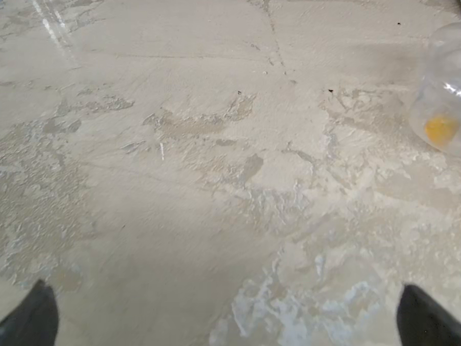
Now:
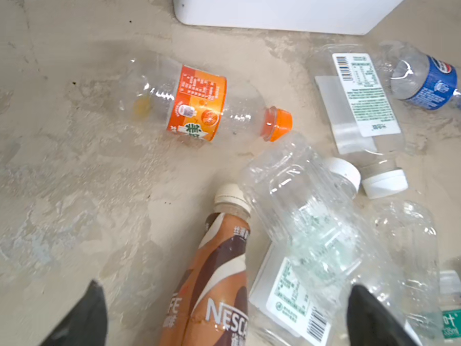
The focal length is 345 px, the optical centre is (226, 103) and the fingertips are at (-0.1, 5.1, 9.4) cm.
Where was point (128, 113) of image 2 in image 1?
[418, 136]
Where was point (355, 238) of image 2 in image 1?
out of view
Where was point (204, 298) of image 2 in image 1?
out of view
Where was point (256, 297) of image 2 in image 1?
out of view
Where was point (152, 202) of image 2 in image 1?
out of view
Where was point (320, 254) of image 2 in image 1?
out of view
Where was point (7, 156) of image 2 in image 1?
[248, 172]
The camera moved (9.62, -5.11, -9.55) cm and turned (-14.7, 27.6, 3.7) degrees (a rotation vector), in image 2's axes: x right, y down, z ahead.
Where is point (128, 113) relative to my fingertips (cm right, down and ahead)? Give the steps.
Match in image 1: (418, 136)
Lens distortion: small
Without the rotation = (418, 136) rotated by (14.7, -27.6, -3.7) degrees = (234, 41)
Shift in x = 234 − 128 = 106 px
Pixels from centre = 234 − 226 = 8 px
Depth = (focal length × move right − pixels from centre × move ahead) ÷ shift = (345 × 9.62 − 8 × (-9.55)) ÷ 106 = (3318.9 − (-76.4)) ÷ 106 = 3395.3 ÷ 106 = 32.0 cm
Right of the camera = (x − centre x) × depth ÷ focal length = (128 − 226) × 32.0 ÷ 345 = -9.1 cm
Down from the camera = (y − centre y) × depth ÷ focal length = (113 − 103) × 32.0 ÷ 345 = 0.9 cm
From the fingertips = (right, down, depth) − fingertips = (-9.1, 0.9, 32.0) − (-0.1, 5.1, 9.4) = (-9.0, -4.2, 22.6) cm
Would the fingertips close on that exact spot? no
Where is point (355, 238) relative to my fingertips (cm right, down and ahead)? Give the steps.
Match in image 1: out of view, so can't triangulate
Depth ≈ 28.3 cm
Right of the camera ≈ 10.6 cm
Down from the camera ≈ 10.4 cm
From the fingertips = (right, down, depth) − fingertips = (10.6, 10.4, 28.3) − (-0.1, 5.1, 9.4) = (10.7, 5.3, 18.9) cm
Would the fingertips close on that exact spot? no
